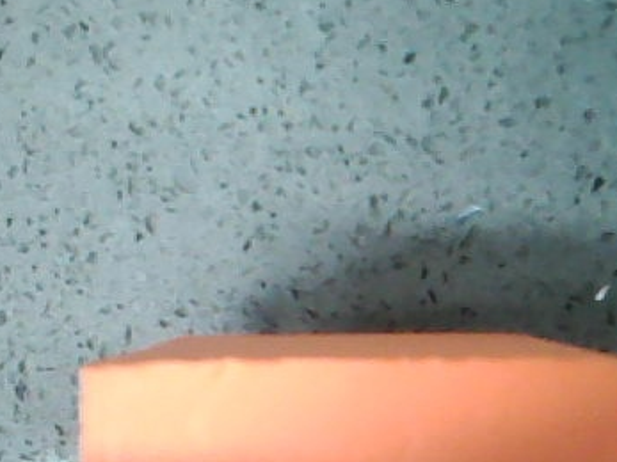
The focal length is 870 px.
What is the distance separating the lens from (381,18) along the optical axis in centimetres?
17.0

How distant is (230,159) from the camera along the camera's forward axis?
0.564 feet

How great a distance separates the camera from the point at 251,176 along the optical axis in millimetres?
171

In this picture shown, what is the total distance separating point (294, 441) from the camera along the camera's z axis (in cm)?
9.8

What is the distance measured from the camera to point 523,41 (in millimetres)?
164

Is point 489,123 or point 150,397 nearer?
point 150,397

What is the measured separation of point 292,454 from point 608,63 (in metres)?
0.103

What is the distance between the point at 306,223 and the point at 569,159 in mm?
51

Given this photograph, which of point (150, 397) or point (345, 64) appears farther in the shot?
point (345, 64)

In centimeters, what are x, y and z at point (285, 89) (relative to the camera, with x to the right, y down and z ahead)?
(-0.4, -2.7, 17.1)

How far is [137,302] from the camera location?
172 millimetres

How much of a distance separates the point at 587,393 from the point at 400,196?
73mm

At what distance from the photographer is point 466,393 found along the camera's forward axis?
98 millimetres

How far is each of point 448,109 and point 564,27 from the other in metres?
0.026

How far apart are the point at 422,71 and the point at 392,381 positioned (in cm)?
8.4

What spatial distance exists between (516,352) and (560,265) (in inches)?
2.36

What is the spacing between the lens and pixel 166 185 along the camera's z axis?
174 millimetres

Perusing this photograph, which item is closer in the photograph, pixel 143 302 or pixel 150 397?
pixel 150 397

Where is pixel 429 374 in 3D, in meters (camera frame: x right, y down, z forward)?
(0.014, 0.016, 0.098)

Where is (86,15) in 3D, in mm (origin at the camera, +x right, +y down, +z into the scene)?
(-44, -43, 180)

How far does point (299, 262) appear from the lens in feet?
0.549
